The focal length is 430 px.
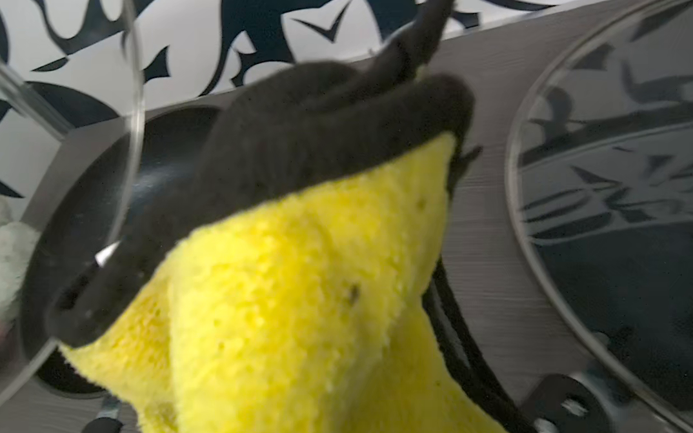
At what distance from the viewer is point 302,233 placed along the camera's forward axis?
5.8cm

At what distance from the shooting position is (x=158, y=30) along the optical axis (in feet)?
1.909

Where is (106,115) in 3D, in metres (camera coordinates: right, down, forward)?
(-0.451, -0.175, 0.736)

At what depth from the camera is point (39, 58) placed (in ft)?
2.072

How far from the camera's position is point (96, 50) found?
61.2 cm

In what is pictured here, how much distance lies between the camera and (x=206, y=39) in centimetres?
59.1

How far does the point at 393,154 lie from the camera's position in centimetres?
6.5

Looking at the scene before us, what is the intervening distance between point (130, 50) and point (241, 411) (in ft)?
2.274

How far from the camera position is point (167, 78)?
0.657 metres

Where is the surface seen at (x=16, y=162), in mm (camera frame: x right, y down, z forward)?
(-600, -89, 693)

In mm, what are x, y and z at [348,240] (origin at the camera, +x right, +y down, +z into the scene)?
(0, 3, 62)

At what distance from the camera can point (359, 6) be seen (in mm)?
529

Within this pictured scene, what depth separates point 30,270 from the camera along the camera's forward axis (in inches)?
17.42
